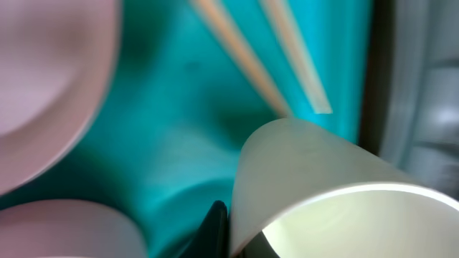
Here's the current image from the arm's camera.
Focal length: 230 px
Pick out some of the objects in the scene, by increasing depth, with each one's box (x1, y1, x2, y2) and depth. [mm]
1. pink bowl: [0, 0, 118, 194], 100 mm
2. wooden chopstick: [191, 0, 292, 117], 116 mm
3. wooden chopstick: [260, 0, 333, 113], 126 mm
4. teal plastic tray: [0, 0, 371, 257], 140 mm

